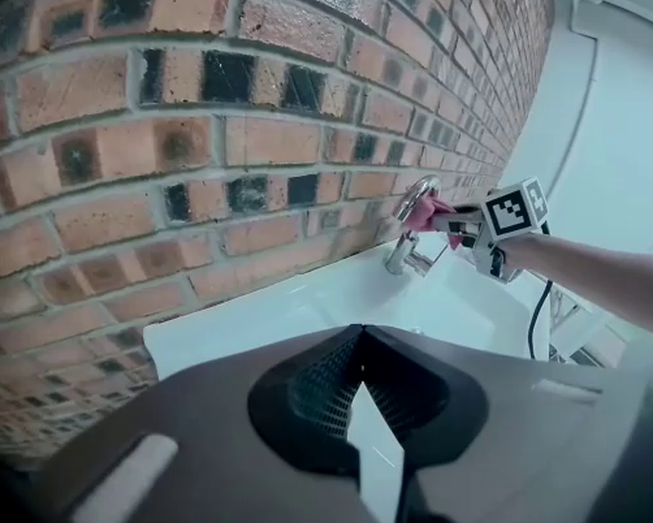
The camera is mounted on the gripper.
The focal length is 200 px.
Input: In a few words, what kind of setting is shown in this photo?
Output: A sink area beside a brick-patterned wall
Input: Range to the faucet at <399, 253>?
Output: roughly 42.6 cm
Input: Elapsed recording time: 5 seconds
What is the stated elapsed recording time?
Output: The stated elapsed recording time is 5 seconds.
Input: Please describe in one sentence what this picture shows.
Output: A person's arm extends toward a chrome faucet over a white sink, with a marker-covered device at the hand and a pink cloth against the faucet, beside a brick-patterned wall.
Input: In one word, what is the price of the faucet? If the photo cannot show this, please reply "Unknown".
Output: Unknown
